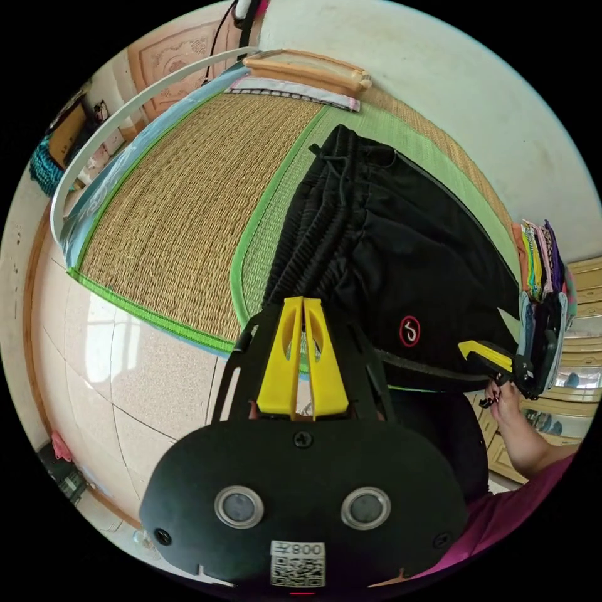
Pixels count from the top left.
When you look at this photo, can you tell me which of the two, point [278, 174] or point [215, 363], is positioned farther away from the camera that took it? It would be point [215, 363].
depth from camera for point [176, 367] That's 868 millimeters.
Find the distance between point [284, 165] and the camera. Roughly 297 millimeters from the viewpoint.
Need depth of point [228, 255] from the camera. It's 269 millimeters away.
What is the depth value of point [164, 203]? Roughly 240 millimeters.
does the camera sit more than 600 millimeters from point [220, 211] No.
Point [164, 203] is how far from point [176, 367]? About 998 millimeters apart.
